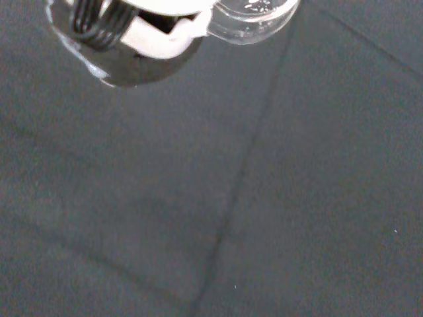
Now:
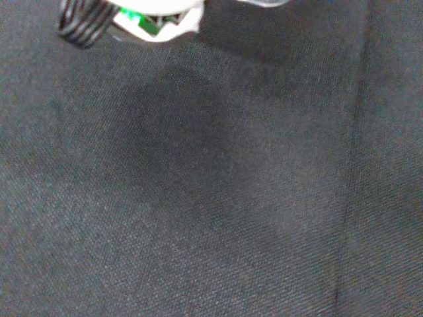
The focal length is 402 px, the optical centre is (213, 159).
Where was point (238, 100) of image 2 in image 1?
[171, 239]
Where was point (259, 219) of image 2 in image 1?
[170, 292]
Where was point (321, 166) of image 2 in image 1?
[197, 273]
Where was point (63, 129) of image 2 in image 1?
[100, 243]
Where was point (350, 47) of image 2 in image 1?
[221, 220]
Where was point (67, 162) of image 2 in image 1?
[101, 258]
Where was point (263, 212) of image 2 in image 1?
[172, 289]
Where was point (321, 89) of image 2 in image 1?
[205, 238]
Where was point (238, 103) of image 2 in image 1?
[171, 240]
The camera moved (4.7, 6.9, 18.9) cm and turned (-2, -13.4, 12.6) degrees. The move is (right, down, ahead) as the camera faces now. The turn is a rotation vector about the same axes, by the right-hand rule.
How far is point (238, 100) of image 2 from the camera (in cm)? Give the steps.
Match in image 1: (171, 239)
Lens distortion: small
Corrected for the turn = (171, 239) rotated by (2, 13.4, -12.6) degrees = (282, 222)
Disparity in y = 222 − 100 = 122 px
Pixels from centre = 222 − 159 = 63 px
Depth = (focal length × move down − pixels from centre × move ahead) / disparity = (402 × 6.9 − 63 × 18.9) / 122 = (2773.8 − 1190.7) / 122 = 1583.1 / 122 = 13.0 cm
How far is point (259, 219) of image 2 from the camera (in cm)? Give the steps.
Match in image 1: (170, 292)
Lens distortion: small
Corrected for the turn = (170, 292) rotated by (2, 13.4, -12.6) degrees = (292, 274)
Disparity in y = 274 − 219 = 55 px
Pixels from centre = 274 − 159 = 115 px
Depth = (focal length × move down − pixels from centre × move ahead) / disparity = (402 × 6.9 − 115 × 18.9) / 55 = (2773.8 − 2173.5) / 55 = 600.3 / 55 = 10.9 cm
